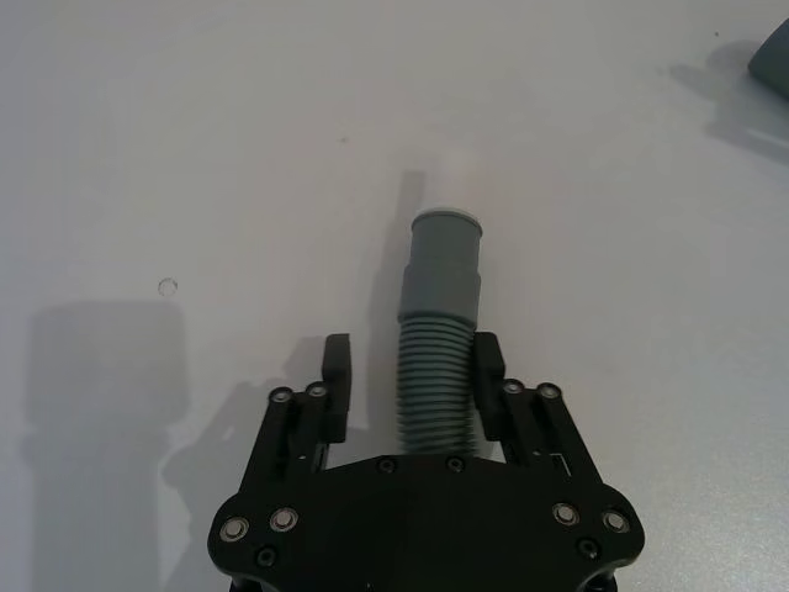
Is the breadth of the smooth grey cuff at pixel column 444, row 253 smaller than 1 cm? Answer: Nope.
